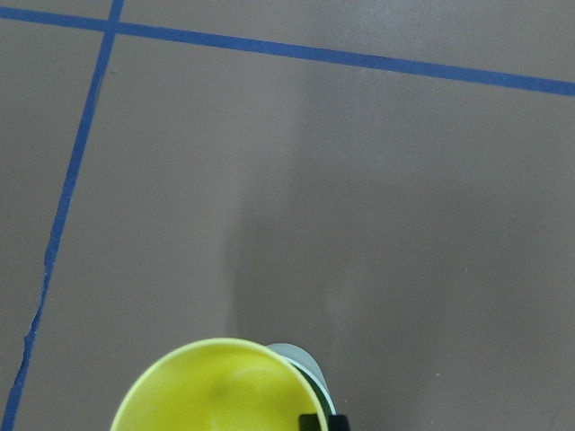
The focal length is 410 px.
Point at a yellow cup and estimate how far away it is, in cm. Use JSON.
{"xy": [216, 383], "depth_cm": 20.6}
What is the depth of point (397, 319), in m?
0.293
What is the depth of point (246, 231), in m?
0.312
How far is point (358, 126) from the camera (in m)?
0.310
